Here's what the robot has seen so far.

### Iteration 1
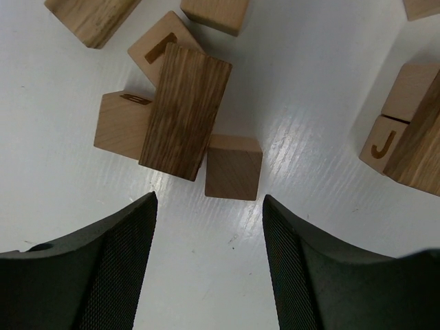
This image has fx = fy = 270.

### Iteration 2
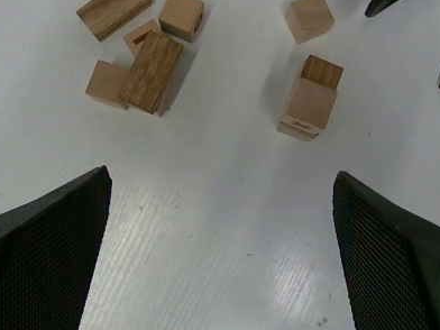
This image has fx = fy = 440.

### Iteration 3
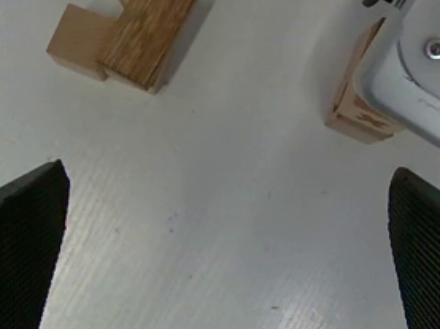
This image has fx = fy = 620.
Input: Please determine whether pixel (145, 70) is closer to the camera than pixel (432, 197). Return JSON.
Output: {"value": false}
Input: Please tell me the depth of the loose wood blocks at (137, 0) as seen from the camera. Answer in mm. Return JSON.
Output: {"value_mm": 320}
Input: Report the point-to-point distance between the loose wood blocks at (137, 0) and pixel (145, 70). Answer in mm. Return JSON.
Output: {"value_mm": 37}
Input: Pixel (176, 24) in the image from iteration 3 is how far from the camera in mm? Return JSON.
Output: {"value_mm": 321}
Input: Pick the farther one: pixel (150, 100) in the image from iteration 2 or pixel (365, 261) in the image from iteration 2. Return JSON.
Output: {"value": "pixel (150, 100) in the image from iteration 2"}
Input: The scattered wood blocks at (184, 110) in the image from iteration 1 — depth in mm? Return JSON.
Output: {"value_mm": 124}
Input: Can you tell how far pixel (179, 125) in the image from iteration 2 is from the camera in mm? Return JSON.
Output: {"value_mm": 383}
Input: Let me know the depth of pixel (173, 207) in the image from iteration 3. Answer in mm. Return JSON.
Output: {"value_mm": 360}
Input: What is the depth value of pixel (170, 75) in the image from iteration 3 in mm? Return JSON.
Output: {"value_mm": 364}
